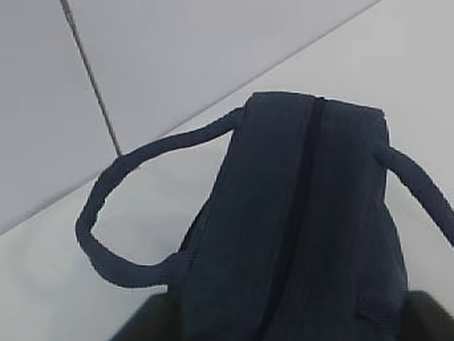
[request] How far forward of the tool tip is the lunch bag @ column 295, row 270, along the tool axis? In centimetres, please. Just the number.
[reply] 20.9
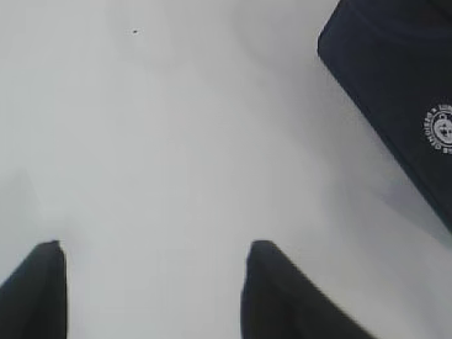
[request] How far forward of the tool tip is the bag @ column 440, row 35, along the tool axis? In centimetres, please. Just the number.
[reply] 24.1
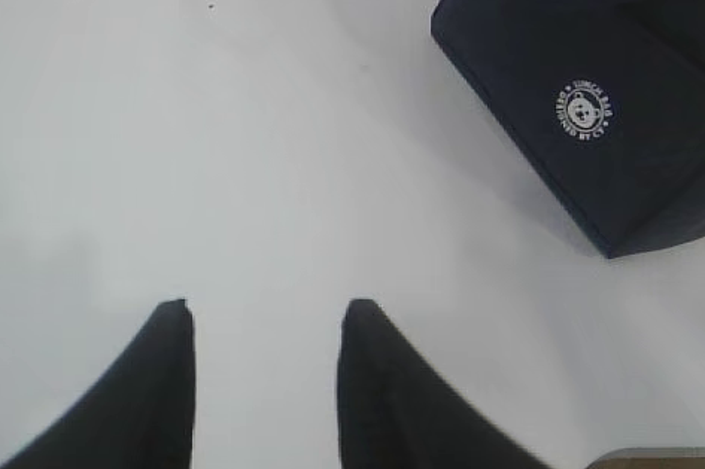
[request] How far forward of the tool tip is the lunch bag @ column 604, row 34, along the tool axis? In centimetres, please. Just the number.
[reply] 28.7
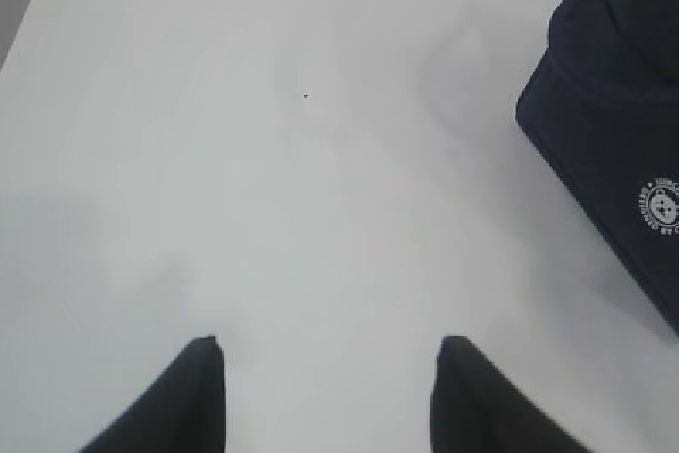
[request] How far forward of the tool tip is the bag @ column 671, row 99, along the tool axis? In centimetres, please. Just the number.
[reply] 23.7
